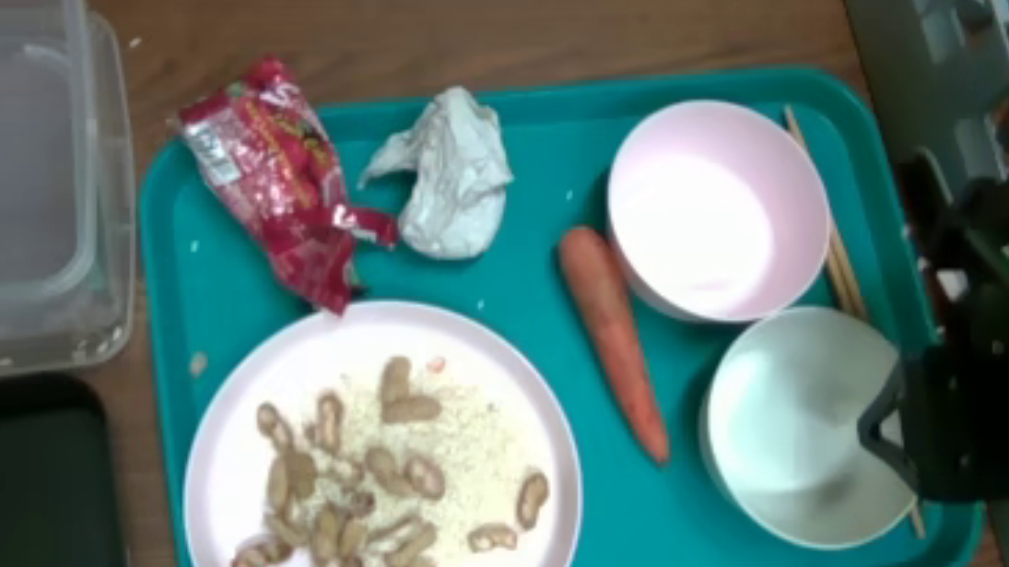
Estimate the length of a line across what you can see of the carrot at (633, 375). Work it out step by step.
Physical size ≈ 12.6 cm
Edge pixels: (575, 231), (667, 459)
Apparent size = √((667 − 575)² + (459 − 231)²) = 246 px
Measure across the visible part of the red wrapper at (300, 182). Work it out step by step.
Physical size ≈ 5.6 cm
Edge pixels: (244, 222), (337, 157)
Apparent size = √((337 − 244)² + (222 − 157)²) = 113 px
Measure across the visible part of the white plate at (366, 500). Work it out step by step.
Physical size ≈ 18.7 cm
Edge pixels: (183, 500), (579, 500)
Apparent size = 579 − 183 = 396 px
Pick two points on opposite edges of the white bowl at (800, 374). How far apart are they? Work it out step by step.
Physical size ≈ 11.6 cm
Edge pixels: (788, 311), (816, 545)
Apparent size = √((816 − 788)² + (545 − 311)²) = 236 px
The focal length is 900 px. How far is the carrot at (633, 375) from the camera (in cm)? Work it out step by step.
Depth = focal length × physical size ÷ apparent size = 900 × 12.6 ÷ 246 = 46.1 cm
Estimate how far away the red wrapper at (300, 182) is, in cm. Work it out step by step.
Depth = focal length × physical size ÷ apparent size = 900 × 5.6 ÷ 113 = 44.6 cm
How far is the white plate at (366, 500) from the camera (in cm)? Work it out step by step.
Depth = focal length × physical size ÷ apparent size = 900 × 18.7 ÷ 396 = 42.5 cm
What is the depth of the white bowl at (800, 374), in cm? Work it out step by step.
Depth = focal length × physical size ÷ apparent size = 900 × 11.6 ÷ 236 = 44.2 cm
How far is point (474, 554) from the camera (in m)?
0.440
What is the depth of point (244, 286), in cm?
45.3
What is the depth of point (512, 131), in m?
0.499
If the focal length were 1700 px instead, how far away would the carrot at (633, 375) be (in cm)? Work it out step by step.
Depth = focal length × physical size ÷ apparent size = 1700 × 12.6 ÷ 246 = 87.1 cm
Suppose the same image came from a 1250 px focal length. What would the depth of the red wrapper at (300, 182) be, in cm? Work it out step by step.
Depth = focal length × physical size ÷ apparent size = 1250 × 5.6 ÷ 113 = 61.9 cm
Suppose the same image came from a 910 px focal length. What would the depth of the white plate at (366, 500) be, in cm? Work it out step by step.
Depth = focal length × physical size ÷ apparent size = 910 × 18.7 ÷ 396 = 43.0 cm
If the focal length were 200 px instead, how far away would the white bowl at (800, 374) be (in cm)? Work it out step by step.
Depth = focal length × physical size ÷ apparent size = 200 × 11.6 ÷ 236 = 9.8 cm
